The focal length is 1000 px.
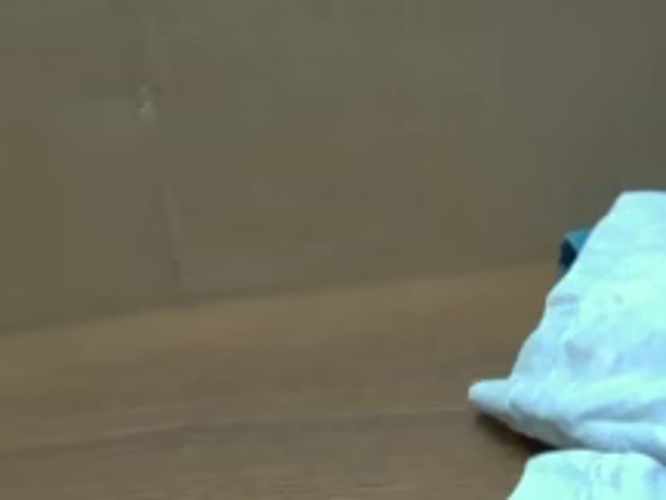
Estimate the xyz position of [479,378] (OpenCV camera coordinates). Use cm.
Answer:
(7.1, 6.4, 51.1)

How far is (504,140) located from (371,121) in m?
0.08

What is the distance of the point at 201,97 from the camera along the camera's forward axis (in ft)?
1.93

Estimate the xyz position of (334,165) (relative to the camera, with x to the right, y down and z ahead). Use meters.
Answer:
(-0.001, -0.049, 0.607)

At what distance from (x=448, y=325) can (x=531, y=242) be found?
0.303 ft

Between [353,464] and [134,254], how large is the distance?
0.24m

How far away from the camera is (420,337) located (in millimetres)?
561

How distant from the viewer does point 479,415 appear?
0.48 m

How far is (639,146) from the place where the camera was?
60.8 centimetres

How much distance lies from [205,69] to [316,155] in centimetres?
8.2

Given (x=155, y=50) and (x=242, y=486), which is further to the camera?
(x=155, y=50)

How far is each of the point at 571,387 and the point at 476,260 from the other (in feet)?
0.67

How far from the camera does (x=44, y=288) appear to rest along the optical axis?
2.071ft

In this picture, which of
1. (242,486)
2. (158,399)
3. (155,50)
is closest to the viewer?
(242,486)

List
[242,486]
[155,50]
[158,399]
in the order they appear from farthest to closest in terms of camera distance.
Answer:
[155,50]
[158,399]
[242,486]

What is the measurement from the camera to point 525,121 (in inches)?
23.66

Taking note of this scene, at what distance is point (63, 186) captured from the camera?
606 mm

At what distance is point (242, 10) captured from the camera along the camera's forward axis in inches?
22.53

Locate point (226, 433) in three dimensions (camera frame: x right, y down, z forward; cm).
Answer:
(-5.3, 9.1, 48.8)

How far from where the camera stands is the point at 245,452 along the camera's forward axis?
47.1 centimetres

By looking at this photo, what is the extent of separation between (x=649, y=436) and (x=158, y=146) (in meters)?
0.34

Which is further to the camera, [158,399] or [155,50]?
[155,50]
